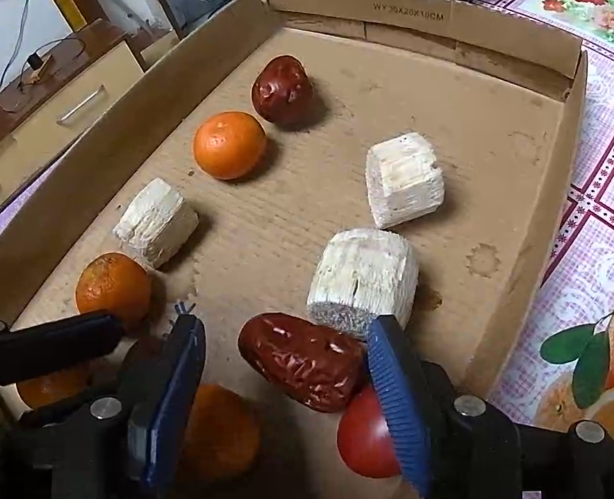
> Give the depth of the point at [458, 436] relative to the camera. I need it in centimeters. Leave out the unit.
7.4
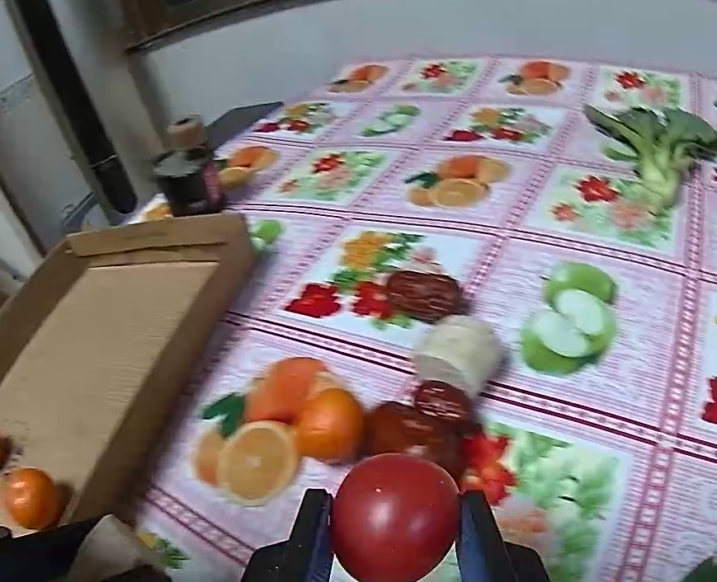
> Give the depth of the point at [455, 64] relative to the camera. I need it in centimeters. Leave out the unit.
61.2
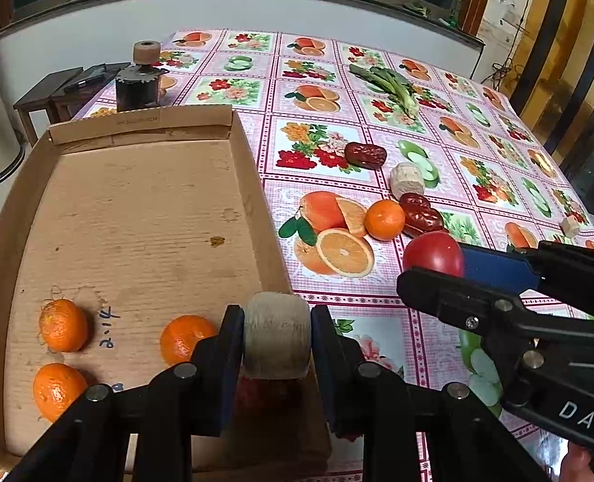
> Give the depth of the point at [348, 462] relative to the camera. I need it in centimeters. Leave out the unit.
13.8
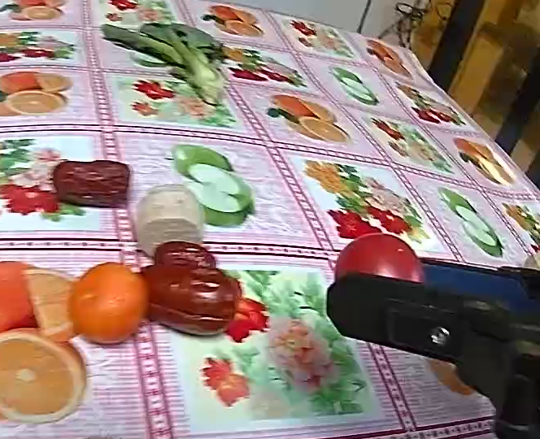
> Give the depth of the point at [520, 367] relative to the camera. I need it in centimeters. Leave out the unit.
8.3
